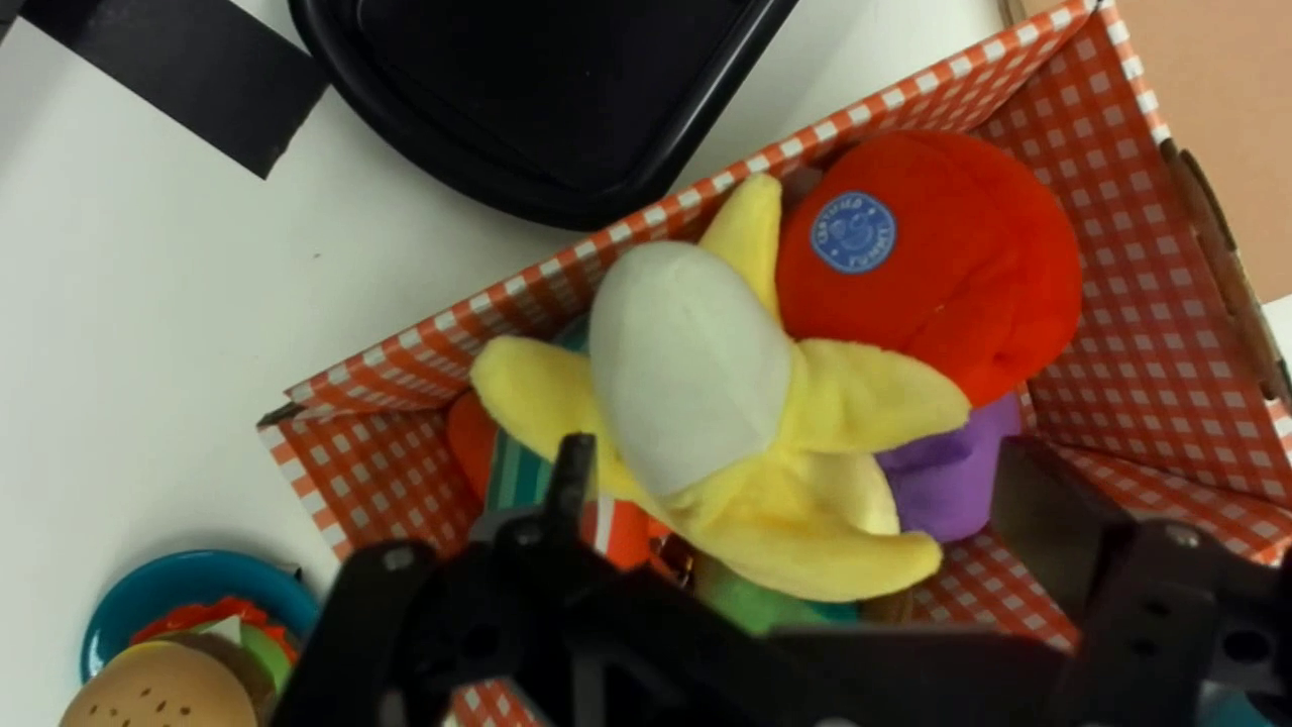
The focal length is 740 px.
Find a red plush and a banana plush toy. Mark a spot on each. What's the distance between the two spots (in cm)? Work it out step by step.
Red plush: pixel (926, 264), depth ≈ 17.7 cm
Banana plush toy: pixel (742, 417), depth ≈ 16.1 cm
Difference in the image plane ≈ 5.8 cm
Depth difference = 17.7 - 16.1 = 1.6 cm
Straight-line distance = √(difference in the image plane² + depth difference²) = √(5.8² + 1.6²) = 6.0 cm
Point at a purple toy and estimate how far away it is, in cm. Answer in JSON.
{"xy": [940, 468], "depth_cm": 24.2}
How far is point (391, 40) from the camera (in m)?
0.283
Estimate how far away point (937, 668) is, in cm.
9.0
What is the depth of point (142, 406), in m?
0.293
